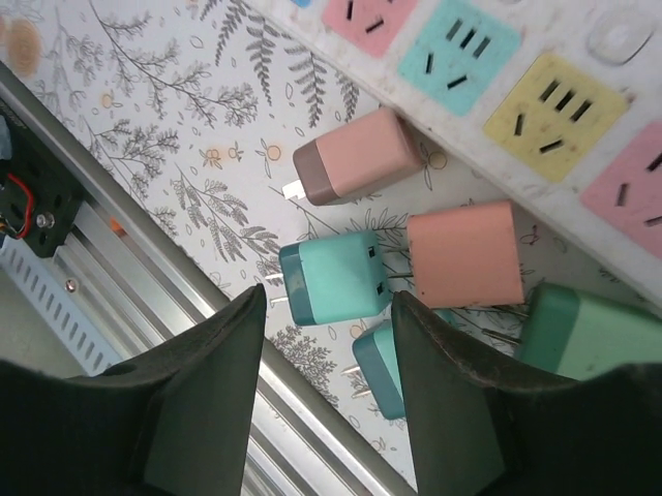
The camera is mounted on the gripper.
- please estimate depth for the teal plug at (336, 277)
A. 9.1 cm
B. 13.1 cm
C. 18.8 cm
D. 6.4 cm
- C.
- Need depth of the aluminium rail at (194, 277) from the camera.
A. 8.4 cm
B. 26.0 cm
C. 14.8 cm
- B.
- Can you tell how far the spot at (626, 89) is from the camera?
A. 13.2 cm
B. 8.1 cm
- A.
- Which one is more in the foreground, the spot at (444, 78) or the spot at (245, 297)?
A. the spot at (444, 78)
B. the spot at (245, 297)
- B.
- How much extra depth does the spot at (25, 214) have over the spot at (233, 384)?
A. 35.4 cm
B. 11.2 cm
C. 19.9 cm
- C.
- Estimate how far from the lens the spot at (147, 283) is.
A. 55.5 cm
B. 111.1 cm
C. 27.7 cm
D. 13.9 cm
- C.
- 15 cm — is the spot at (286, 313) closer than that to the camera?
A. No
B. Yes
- A.
